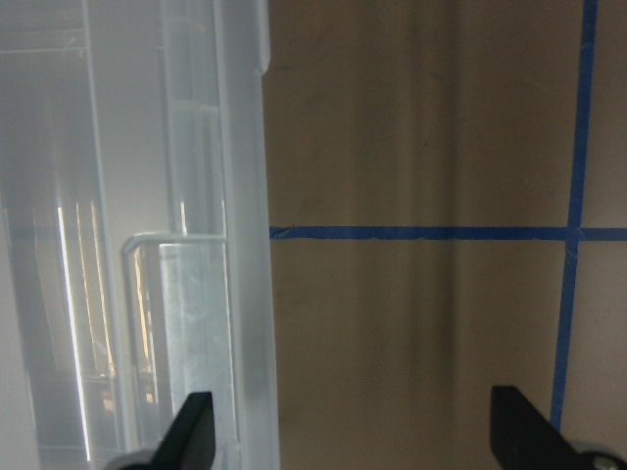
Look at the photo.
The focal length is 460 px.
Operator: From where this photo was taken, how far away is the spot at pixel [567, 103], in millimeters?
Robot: It's about 327 millimeters away.
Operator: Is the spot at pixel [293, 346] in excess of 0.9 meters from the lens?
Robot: no
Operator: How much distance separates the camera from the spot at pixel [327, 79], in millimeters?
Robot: I'd estimate 326 millimeters.
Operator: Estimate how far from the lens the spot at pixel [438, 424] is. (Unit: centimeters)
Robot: Roughly 37.3 centimeters from the viewpoint.
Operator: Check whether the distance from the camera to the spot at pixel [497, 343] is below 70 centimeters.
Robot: yes
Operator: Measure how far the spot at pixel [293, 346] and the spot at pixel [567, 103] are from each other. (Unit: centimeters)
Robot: Just about 27.4 centimeters.
